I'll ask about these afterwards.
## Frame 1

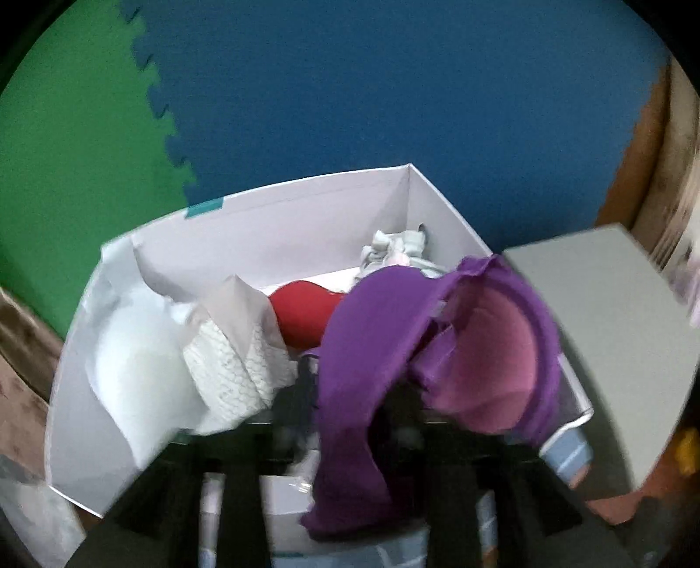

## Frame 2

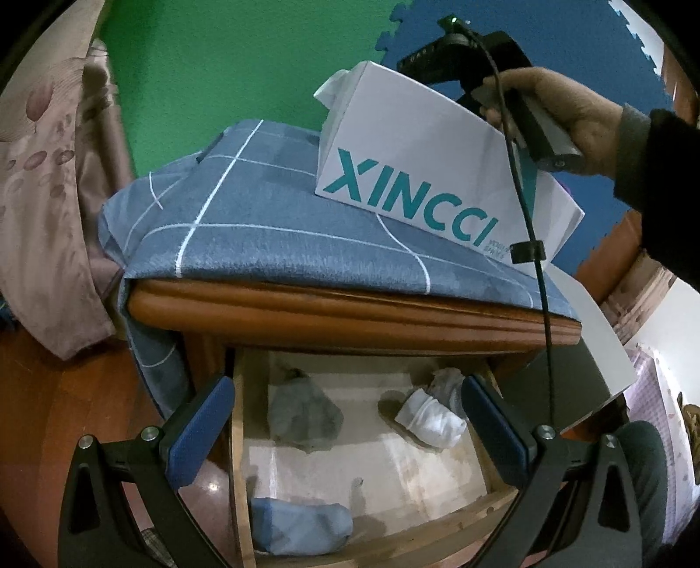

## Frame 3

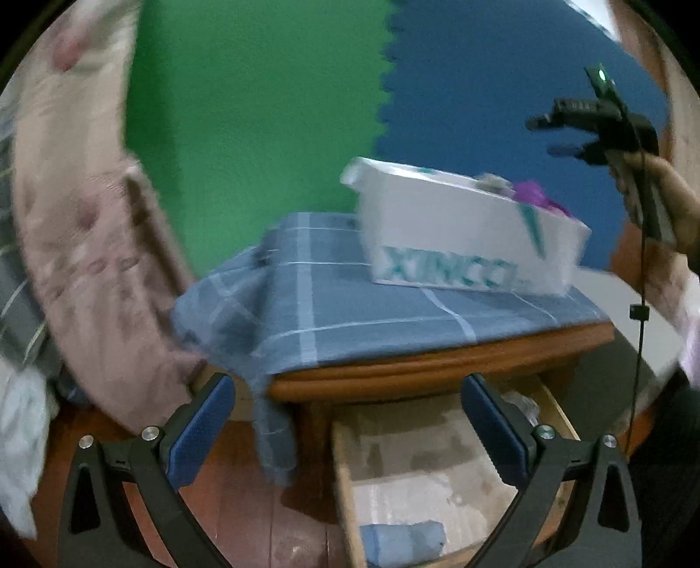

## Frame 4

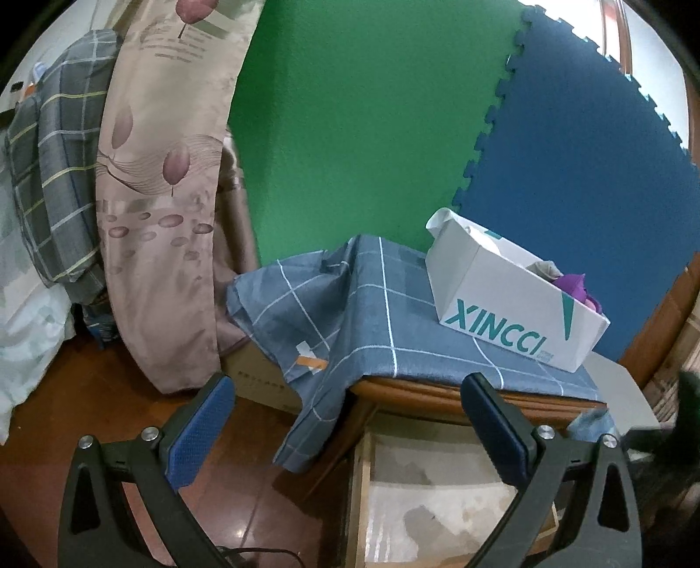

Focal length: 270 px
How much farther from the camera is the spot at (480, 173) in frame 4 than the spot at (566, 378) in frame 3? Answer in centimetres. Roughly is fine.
18
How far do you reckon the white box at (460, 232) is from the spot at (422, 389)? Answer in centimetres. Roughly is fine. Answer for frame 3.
16
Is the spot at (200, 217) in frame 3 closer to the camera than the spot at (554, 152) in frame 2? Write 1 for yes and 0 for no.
0
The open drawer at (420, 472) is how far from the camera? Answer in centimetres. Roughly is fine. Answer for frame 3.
30
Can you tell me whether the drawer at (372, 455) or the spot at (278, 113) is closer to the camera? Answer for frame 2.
drawer at (372, 455)
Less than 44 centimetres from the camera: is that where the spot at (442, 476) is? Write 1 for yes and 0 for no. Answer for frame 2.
1
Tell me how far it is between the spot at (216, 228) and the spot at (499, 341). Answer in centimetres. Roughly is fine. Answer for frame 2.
20
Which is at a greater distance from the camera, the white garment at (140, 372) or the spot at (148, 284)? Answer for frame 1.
spot at (148, 284)
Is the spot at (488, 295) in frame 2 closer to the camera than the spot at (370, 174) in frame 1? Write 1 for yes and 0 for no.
1
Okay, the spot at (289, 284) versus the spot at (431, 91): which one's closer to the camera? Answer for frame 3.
spot at (289, 284)
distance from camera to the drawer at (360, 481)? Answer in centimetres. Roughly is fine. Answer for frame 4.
28
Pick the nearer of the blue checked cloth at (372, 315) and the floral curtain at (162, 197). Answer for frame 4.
blue checked cloth
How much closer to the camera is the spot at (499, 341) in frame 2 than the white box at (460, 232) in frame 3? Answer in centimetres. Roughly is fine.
7
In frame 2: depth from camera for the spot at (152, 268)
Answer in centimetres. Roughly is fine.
9
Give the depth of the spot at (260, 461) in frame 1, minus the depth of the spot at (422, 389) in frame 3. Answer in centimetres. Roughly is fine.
-13
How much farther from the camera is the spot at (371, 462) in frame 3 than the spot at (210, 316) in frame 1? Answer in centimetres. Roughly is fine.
17
